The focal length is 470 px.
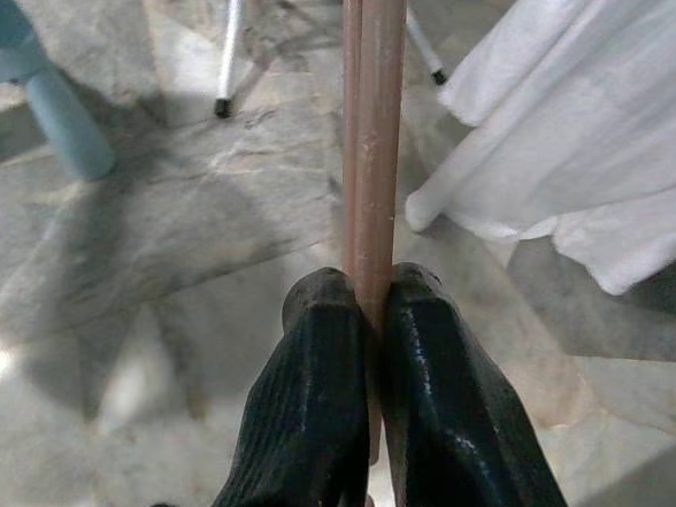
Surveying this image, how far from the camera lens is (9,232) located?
2.396 ft

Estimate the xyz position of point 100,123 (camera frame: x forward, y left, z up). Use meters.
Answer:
(0.832, 0.434, 0.237)

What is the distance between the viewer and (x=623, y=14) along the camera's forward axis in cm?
50.4

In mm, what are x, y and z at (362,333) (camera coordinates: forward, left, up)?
(74, -4, -13)

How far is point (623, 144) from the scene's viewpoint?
66.1 cm

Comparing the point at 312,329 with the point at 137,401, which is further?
the point at 137,401

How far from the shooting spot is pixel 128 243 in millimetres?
769

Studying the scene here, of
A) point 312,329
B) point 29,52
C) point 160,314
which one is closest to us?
point 312,329

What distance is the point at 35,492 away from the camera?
1.997 ft

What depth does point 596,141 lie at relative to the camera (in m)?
0.667

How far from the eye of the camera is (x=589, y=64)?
22.14 inches

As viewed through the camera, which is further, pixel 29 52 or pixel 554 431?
pixel 554 431

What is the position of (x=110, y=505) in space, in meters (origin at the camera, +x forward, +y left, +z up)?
(0.622, 0.310, -0.343)

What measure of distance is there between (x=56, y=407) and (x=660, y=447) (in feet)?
3.377

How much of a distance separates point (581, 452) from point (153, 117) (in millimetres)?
983

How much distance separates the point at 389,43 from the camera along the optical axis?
73 mm

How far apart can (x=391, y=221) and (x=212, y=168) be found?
0.814 metres

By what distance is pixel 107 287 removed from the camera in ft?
2.397

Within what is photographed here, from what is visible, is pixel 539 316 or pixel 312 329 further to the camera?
pixel 539 316

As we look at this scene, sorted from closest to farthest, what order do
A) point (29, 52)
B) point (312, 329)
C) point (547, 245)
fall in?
point (312, 329), point (29, 52), point (547, 245)

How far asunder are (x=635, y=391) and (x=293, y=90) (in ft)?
2.914

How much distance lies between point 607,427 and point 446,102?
2.170 ft

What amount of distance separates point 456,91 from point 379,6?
606mm
